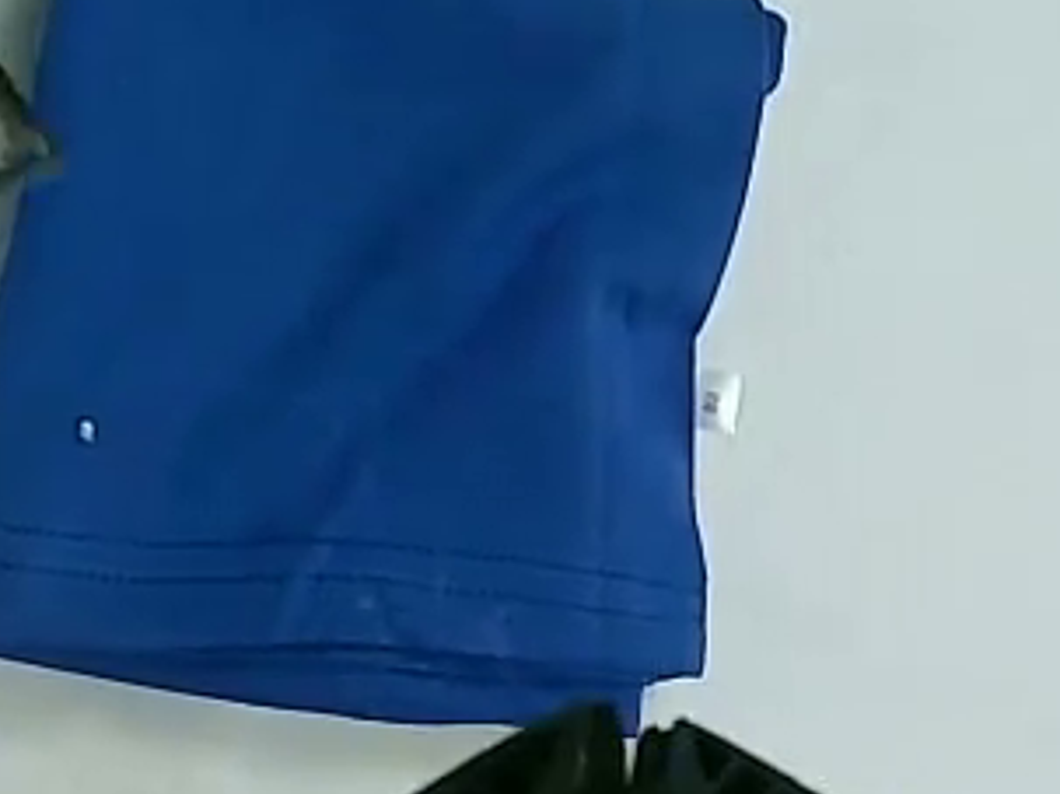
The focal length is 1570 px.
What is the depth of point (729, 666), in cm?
35.1
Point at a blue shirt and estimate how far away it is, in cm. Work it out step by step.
Pixel: (365, 379)
Endpoints: (15, 219), (697, 337)
Apparent size = √((697 - 15)² + (337 - 219)²) = 692 px
Real size ≈ 13.1 cm
Depth = focal length · real size / apparent size = 1570 · 13.1 / 692 = 29.7 cm
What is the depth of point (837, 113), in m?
0.380
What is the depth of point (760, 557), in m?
0.357
